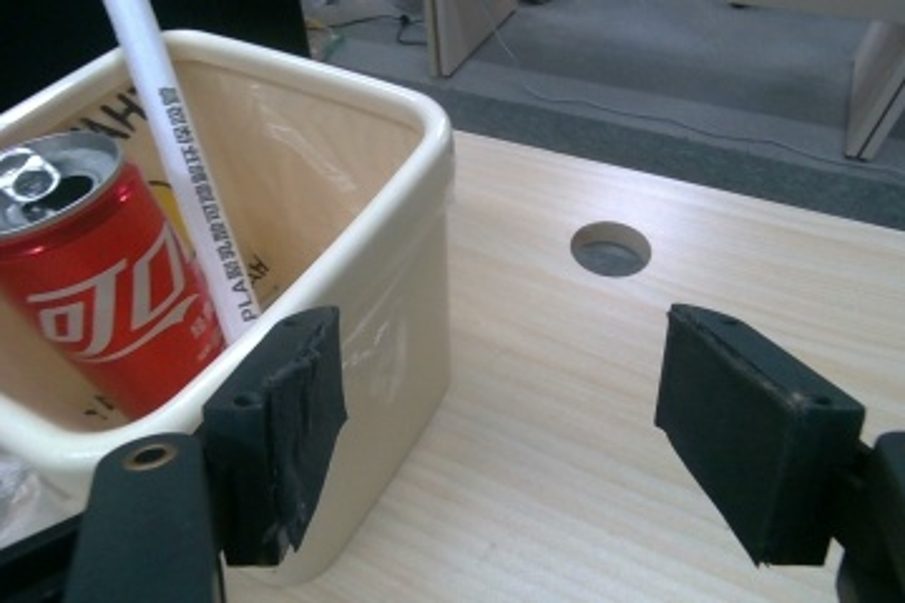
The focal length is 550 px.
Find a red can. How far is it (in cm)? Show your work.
Pixel: (46, 217)
Edges: (29, 318), (157, 204)
Apparent span = √((157 - 29)² + (318 - 204)²) = 171 px
Actual span ≈ 5.2 cm
Distance = focal length · actual span / apparent span = 550 · 5.2 / 171 = 16.7 cm
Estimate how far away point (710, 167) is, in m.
1.36
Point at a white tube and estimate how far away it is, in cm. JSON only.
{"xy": [152, 76], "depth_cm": 21.0}
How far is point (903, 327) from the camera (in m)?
0.29
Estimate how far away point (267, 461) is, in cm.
6.8
